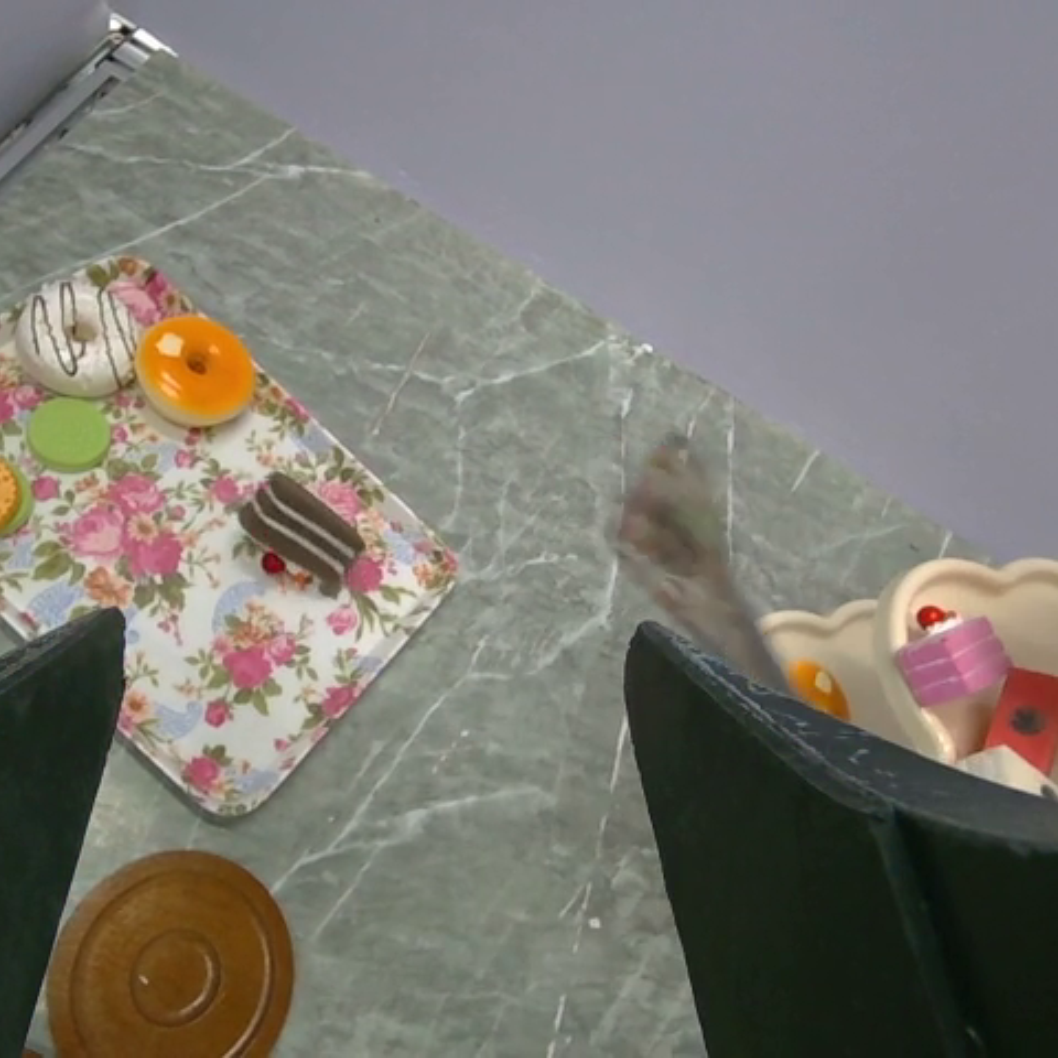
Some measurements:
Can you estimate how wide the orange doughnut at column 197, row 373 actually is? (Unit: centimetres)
6.7 cm wide.
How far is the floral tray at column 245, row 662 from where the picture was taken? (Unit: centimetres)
47.1 cm or so.
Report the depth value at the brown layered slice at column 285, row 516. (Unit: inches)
Estimated at 19.0 in.
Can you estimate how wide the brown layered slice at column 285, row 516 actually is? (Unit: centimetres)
It's about 3.9 cm across.
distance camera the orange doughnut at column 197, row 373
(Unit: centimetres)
50.2 cm or so.
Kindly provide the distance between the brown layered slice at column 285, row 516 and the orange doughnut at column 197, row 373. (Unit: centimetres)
roughly 10.1 cm
